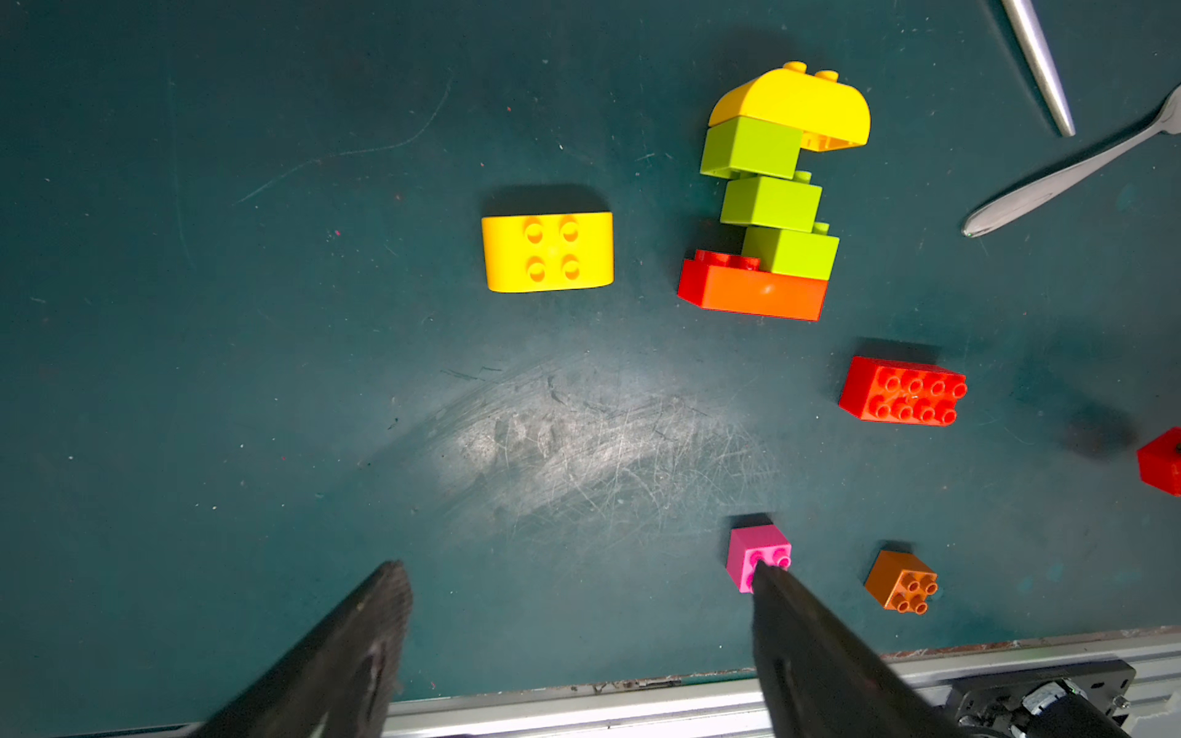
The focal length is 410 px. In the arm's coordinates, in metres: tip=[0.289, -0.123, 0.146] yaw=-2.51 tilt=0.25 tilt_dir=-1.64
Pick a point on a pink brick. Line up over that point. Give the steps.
Pink brick: at (756, 544)
Going straight down, the gripper lands at: (542, 382)
Gap right in the picture ≈ 0.131 m
Gap up in the picture ≈ -0.106 m
Picture right, in the arm's axes = (cos(yaw), sin(yaw)) = (cos(-2.51), sin(-2.51)) = (-0.807, -0.590)
Picture up, in the arm's axes = (-sin(yaw), cos(yaw)) = (0.590, -0.807)
Move = gap right · picture right + gap up · picture up = 0.131 · (-0.807, -0.590) + (-0.106) · (0.590, -0.807) = (-0.168, 0.008) m
Target = tip + move = (0.289, -0.123) + (-0.168, 0.008) = (0.121, -0.115) m
Length of the move = √((-0.168)² + 0.008²) = 0.168 m
Lined up before the move (within 0.02 m)? 0.168 ≥ 0.02, so no
